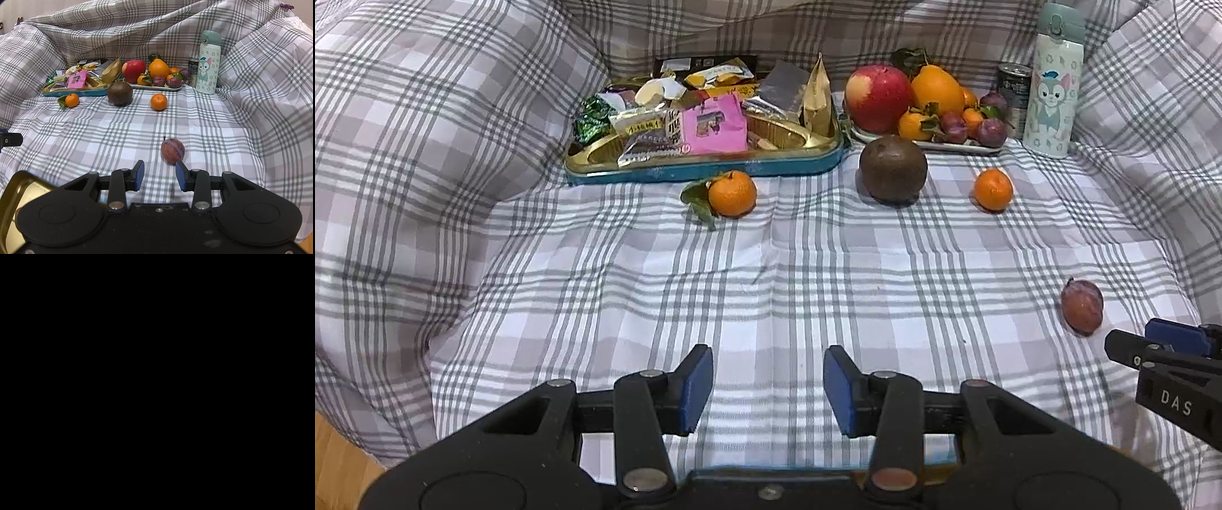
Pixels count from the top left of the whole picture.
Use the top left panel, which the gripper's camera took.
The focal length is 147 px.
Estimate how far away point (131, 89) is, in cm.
35.6
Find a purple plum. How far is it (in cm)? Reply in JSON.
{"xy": [172, 150], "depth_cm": 23.3}
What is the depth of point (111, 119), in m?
0.329
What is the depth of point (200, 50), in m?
0.373
